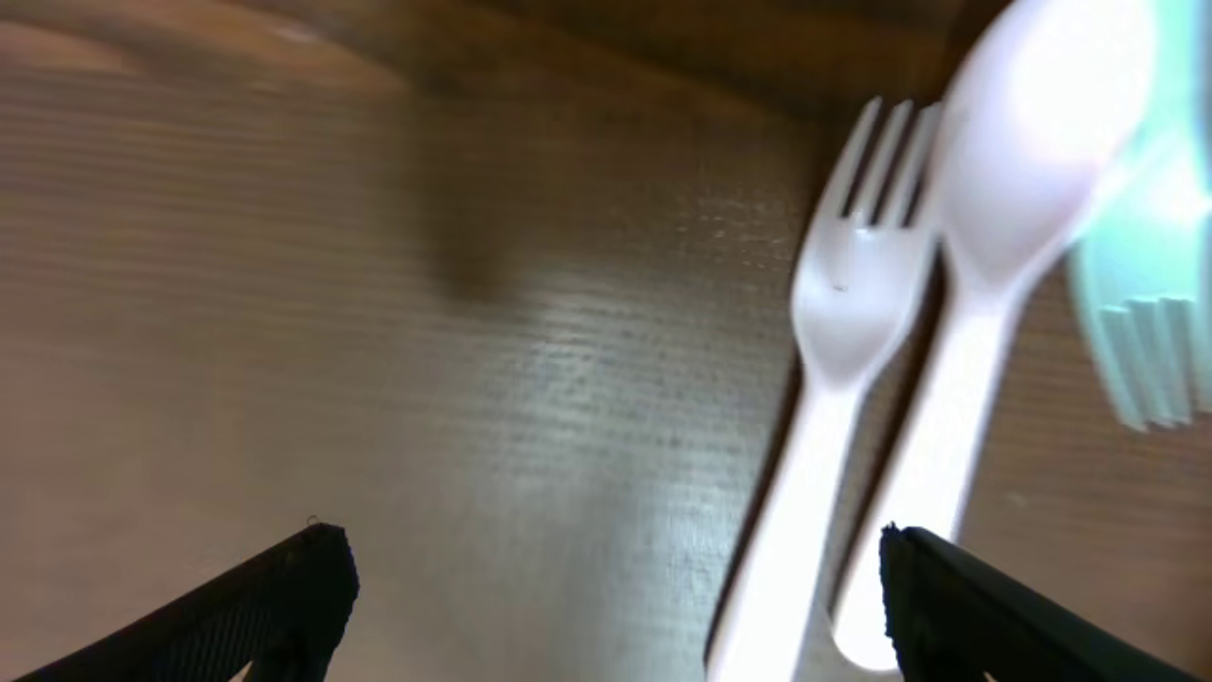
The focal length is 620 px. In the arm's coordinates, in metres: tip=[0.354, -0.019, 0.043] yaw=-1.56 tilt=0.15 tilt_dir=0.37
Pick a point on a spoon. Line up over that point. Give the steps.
Spoon: pixel (1046, 101)
Spot straight below the gripper: (618, 411)
Gap right in the image ≈ 0.079 m
Gap up in the image ≈ 0.070 m
Image right, in the arm's axes = (cos(yaw), sin(yaw)) = (cos(-1.56), sin(-1.56)) = (0.011, -1.000)
Image up, in the arm's axes = (-sin(yaw), cos(yaw)) = (1.000, 0.011)
Move = gap right × image right + gap up × image up = 0.079 × (0.011, -1.000) + 0.070 × (1.000, 0.011) = (0.071, -0.078) m
Goal = tip + move = (0.354, -0.019) + (0.071, -0.078) = (0.425, -0.097) m
Length of the move = √(0.071² + (-0.078)²) = 0.105 m
Lined up already (within 0.02 m)? 0.105 ≥ 0.02, so no
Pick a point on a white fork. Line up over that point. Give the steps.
White fork: pixel (868, 254)
Spot straight below the gripper: (618, 411)
Gap right in the image ≈ 0.052 m
Gap up in the image ≈ 0.040 m
Image right, in the arm's axes = (cos(yaw), sin(yaw)) = (cos(-1.56), sin(-1.56)) = (0.011, -1.000)
Image up, in the arm's axes = (-sin(yaw), cos(yaw)) = (1.000, 0.011)
Move = gap right × image right + gap up × image up = 0.052 × (0.011, -1.000) + 0.040 × (1.000, 0.011) = (0.041, -0.052) m
Goal = tip + move = (0.354, -0.019) + (0.041, -0.052) = (0.395, -0.071) m
Length of the move = √(0.041² + (-0.052)²) = 0.066 m
Lined up already (within 0.02 m)? 0.066 ≥ 0.02, so no
